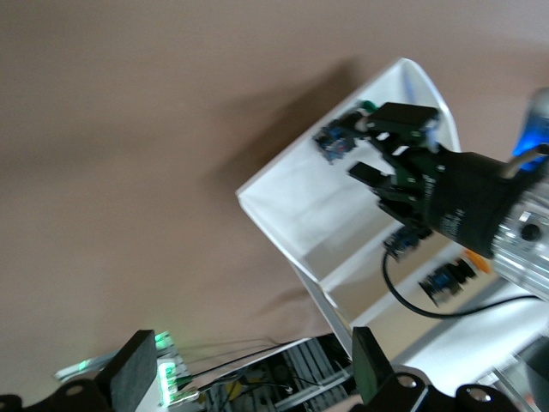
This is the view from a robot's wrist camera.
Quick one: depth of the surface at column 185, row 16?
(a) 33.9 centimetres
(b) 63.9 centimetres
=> a
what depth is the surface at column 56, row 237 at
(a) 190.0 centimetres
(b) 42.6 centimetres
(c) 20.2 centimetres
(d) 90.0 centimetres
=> b
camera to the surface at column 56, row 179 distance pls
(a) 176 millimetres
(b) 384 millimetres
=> b
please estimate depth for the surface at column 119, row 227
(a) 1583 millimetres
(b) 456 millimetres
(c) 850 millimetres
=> b
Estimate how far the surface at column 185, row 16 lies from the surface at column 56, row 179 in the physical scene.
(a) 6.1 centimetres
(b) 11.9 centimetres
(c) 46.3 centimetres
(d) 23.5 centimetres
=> d
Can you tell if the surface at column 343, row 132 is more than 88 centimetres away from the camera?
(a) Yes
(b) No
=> b
